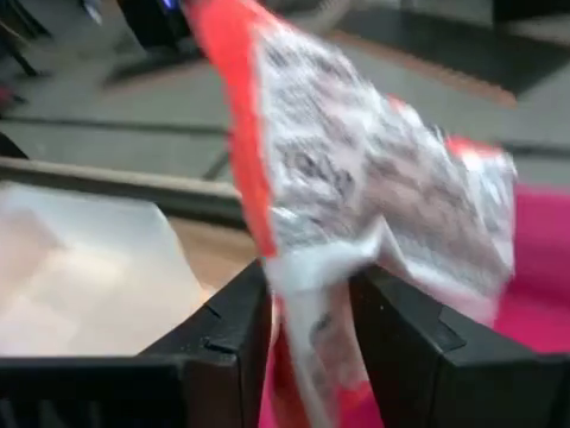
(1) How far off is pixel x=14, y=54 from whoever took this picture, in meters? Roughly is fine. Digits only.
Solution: 3.77
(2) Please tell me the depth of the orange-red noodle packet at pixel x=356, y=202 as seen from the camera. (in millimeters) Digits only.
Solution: 100
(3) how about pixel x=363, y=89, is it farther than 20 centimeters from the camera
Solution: No.
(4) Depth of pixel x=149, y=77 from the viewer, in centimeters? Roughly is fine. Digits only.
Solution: 303
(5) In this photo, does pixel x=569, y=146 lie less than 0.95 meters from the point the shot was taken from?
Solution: No.
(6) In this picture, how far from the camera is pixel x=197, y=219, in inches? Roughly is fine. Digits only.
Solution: 12
